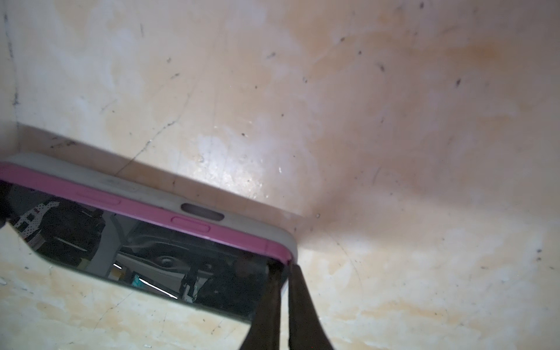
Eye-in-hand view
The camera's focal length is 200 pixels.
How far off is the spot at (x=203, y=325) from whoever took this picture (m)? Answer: 0.153
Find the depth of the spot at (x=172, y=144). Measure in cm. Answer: 8.5
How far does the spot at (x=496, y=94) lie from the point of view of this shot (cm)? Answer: 6.6
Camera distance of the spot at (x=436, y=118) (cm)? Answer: 7.0
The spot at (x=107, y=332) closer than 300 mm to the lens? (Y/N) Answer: Y
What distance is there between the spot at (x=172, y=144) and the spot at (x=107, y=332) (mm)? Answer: 200
